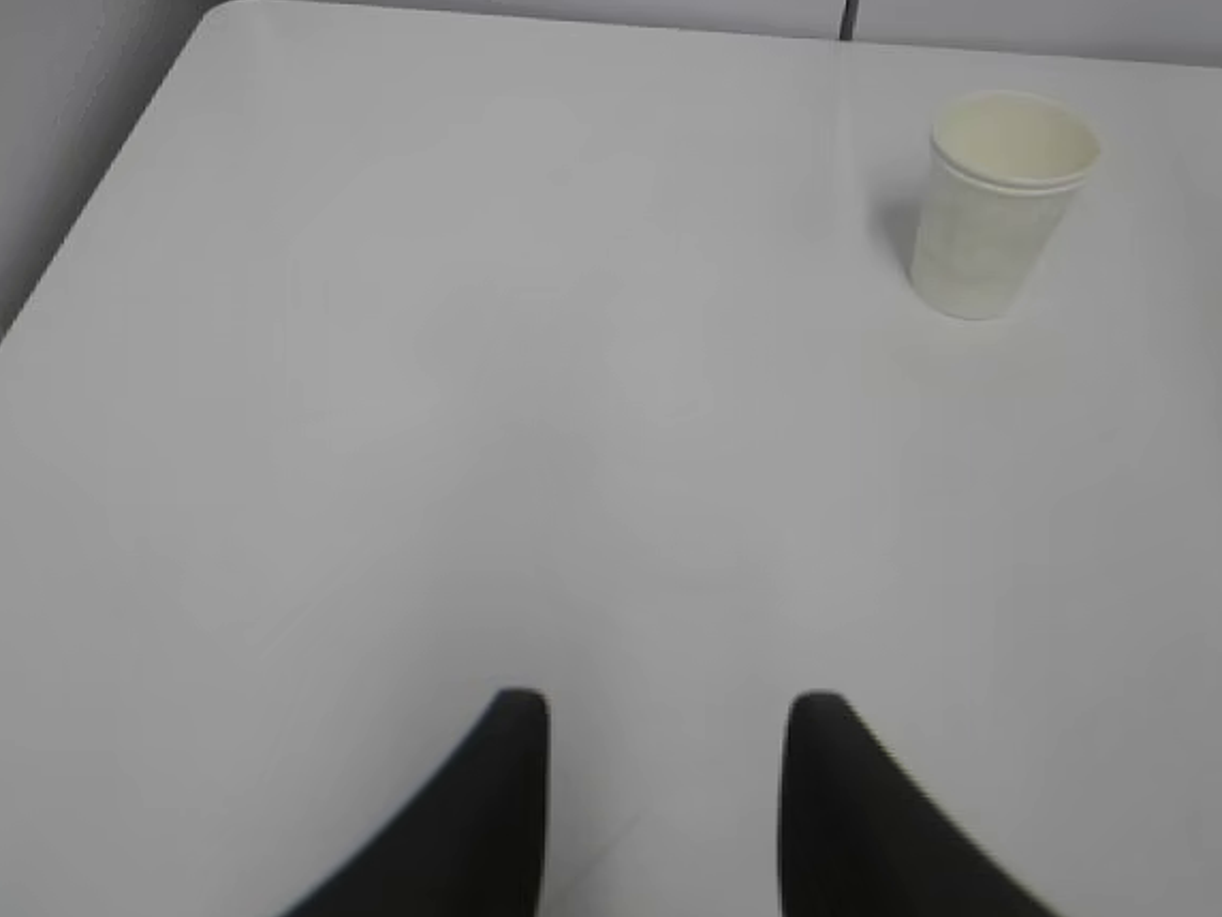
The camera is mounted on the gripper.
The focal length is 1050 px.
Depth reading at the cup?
50.3 cm
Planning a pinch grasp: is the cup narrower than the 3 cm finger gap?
no
